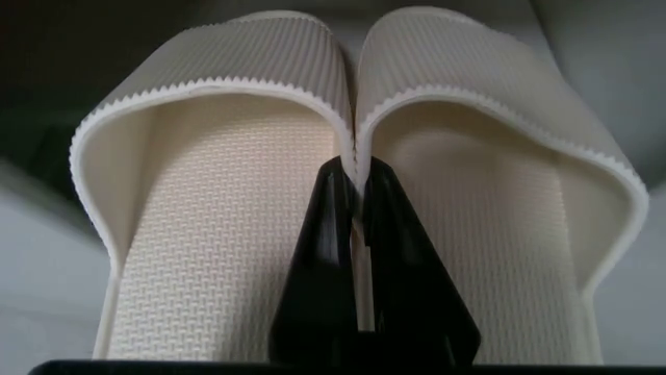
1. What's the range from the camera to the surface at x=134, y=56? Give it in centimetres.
25.3cm
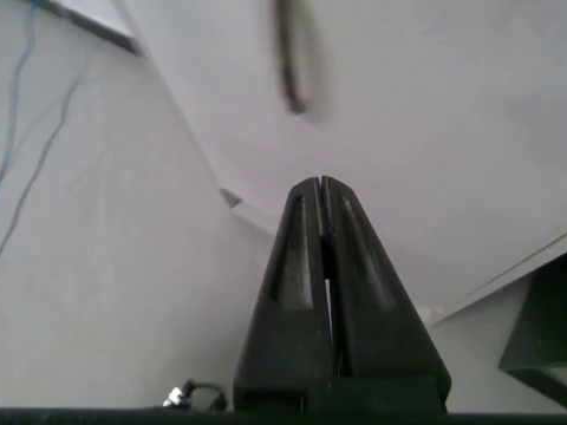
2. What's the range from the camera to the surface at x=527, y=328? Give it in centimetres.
76.0cm
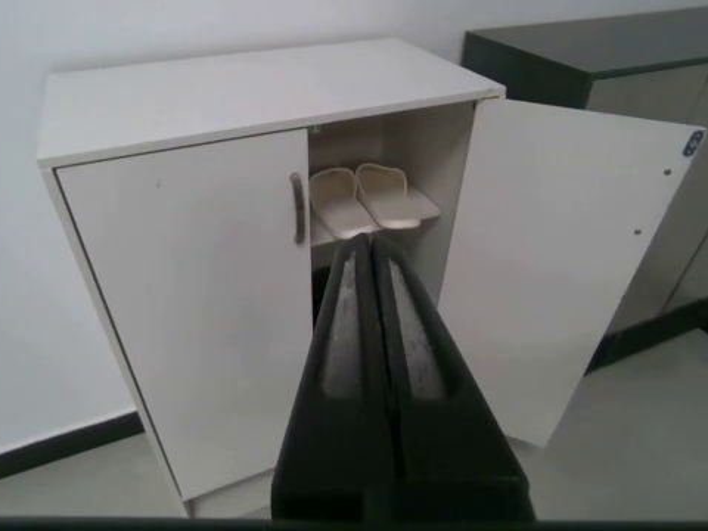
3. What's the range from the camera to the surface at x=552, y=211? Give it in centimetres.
66.2cm
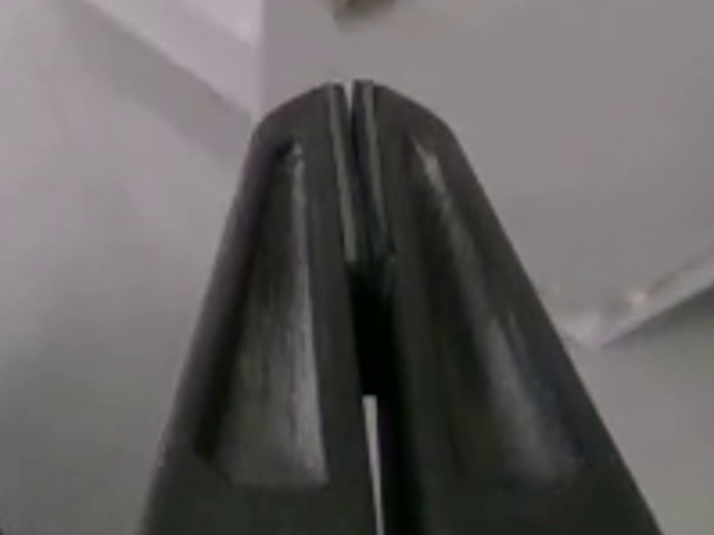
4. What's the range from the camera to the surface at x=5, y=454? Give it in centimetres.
95.5cm
